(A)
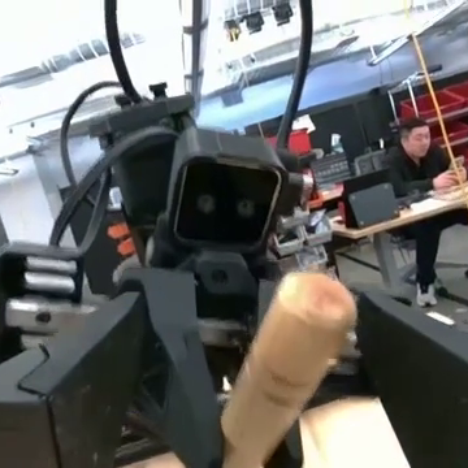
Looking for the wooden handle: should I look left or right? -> Right.
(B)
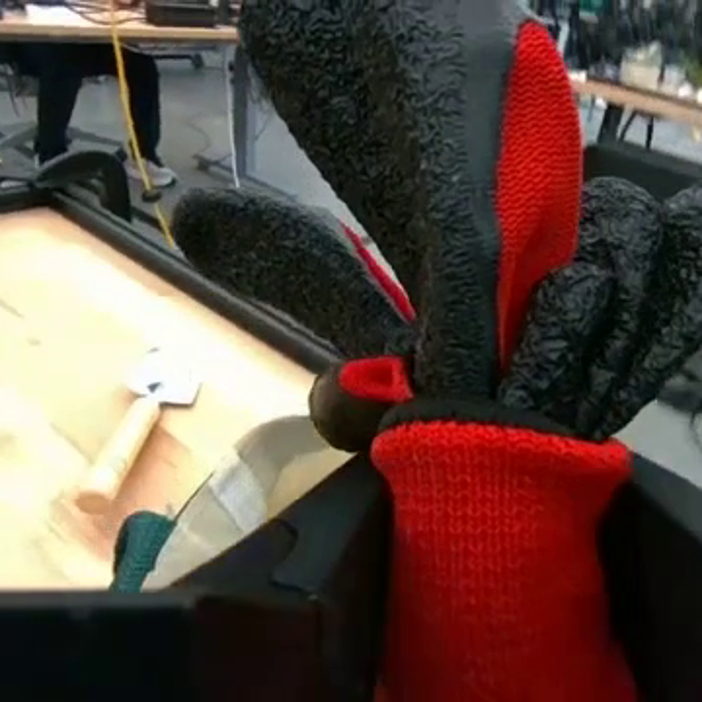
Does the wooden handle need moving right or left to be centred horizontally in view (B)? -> Right.
